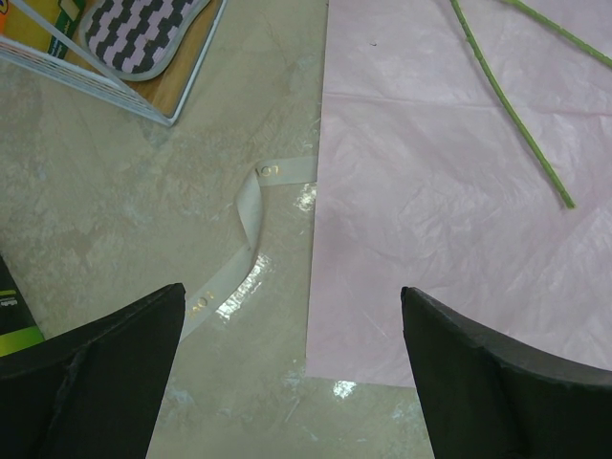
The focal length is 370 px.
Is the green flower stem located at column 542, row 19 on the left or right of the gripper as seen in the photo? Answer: right
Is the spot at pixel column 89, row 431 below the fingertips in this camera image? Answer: yes
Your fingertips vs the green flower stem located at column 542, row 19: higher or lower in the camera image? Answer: lower
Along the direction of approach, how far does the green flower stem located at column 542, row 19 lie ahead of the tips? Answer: 11.8 in
